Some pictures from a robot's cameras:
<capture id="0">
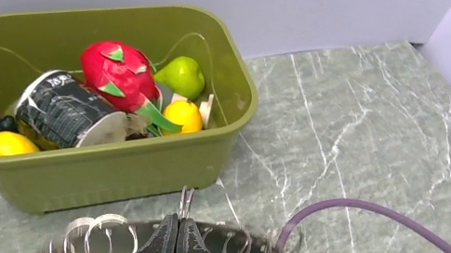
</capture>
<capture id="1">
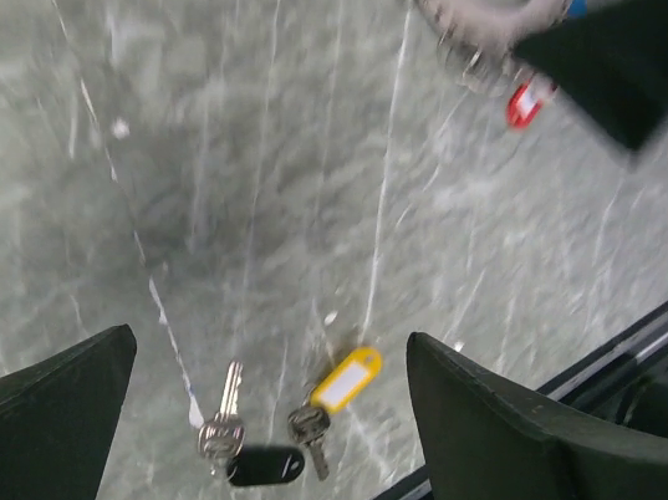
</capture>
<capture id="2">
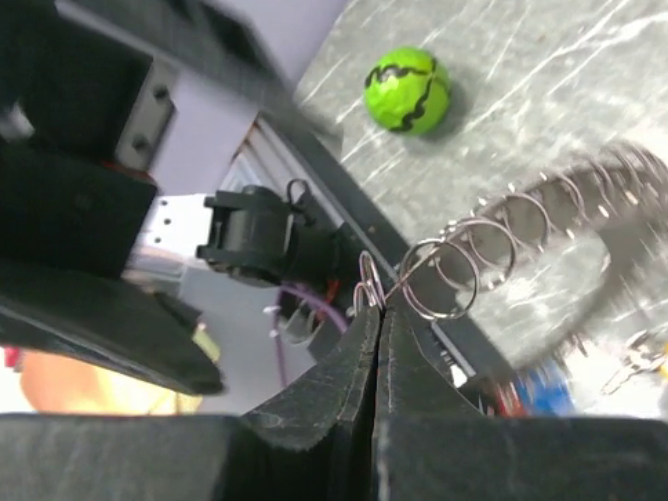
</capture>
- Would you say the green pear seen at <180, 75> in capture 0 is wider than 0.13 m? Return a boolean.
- False
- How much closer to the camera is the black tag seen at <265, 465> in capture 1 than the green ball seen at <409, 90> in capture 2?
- 0.218 m.
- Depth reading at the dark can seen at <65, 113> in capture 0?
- Around 0.434 m.
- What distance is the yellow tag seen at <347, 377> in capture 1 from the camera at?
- Around 0.270 m.
